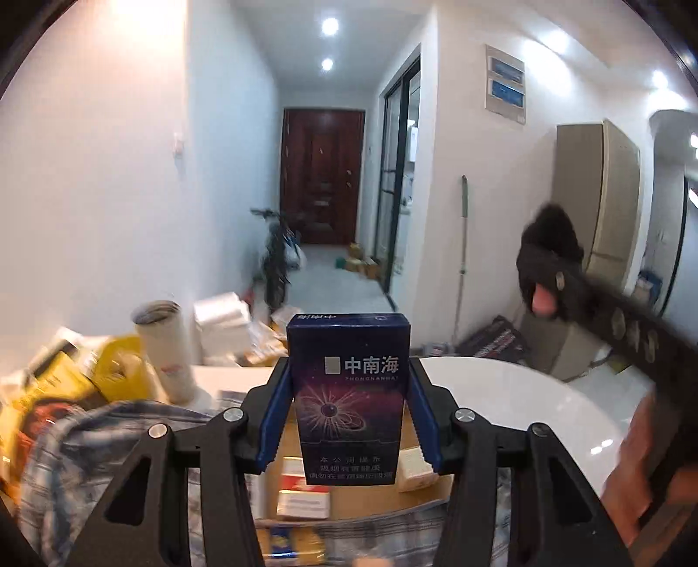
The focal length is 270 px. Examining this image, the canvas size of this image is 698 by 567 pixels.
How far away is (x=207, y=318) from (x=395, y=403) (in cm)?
133.5

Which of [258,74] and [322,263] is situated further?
[322,263]

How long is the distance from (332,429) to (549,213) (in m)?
0.16

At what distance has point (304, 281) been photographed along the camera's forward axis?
113.78 inches

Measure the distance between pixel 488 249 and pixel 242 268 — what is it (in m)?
1.95

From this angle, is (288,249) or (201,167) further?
(288,249)

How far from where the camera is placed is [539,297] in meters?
0.12

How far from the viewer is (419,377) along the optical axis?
101 millimetres

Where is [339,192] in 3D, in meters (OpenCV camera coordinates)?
(-0.149, -1.536, 3.827)

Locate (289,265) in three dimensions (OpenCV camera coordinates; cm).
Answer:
(-60.5, -29.0, 266.9)

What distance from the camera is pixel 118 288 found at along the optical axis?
0.65m

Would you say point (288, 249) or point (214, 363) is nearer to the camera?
point (214, 363)

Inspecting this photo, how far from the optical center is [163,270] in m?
0.95

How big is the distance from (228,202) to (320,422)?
195.0cm

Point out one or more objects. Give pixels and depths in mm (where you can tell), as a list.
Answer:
- white cylindrical tube (164,349): 324 mm
- round white table (524,406): 416 mm
- open shallow brown cardboard box (371,493): 272 mm
- blue-and-white plaid cloth (87,441)

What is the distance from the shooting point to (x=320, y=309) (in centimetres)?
235.2

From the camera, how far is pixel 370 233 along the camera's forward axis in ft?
11.00

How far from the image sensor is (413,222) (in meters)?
1.60
